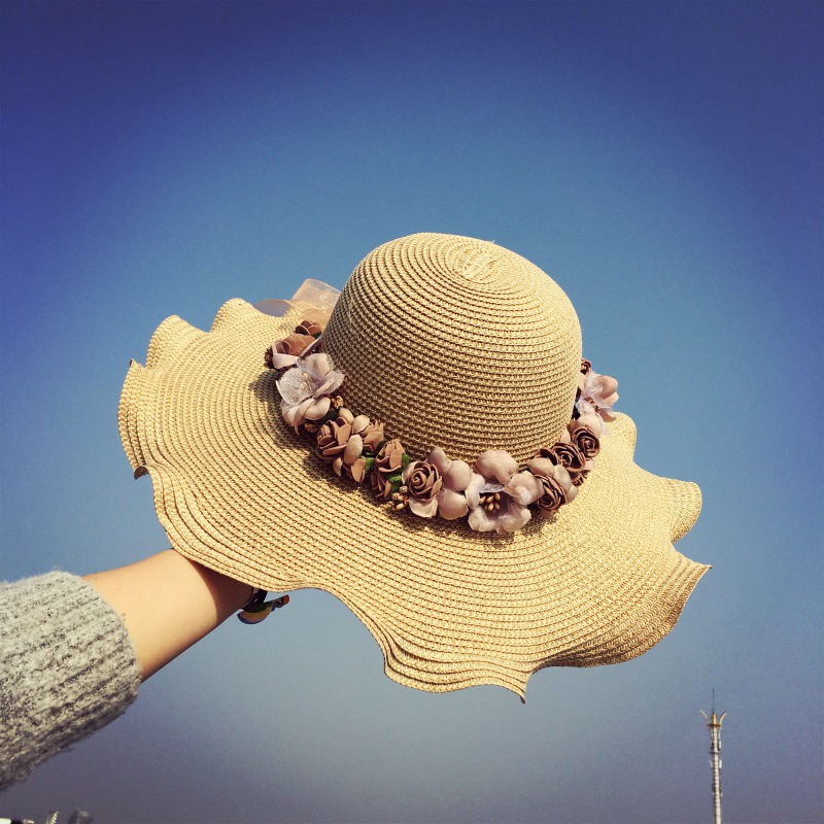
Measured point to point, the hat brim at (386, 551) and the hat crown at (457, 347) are 0.146 m apart.
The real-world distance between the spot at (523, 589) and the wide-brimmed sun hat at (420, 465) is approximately 0.111 m.
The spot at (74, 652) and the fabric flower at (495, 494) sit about 0.298 m from each other.
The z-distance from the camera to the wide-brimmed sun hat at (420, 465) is 0.666 m.
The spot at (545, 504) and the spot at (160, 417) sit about 0.291 m from each other.
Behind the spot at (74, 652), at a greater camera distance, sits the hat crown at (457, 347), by 0.149 m.
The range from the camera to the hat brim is 0.650 m.
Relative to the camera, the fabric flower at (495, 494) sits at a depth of 0.684 m.
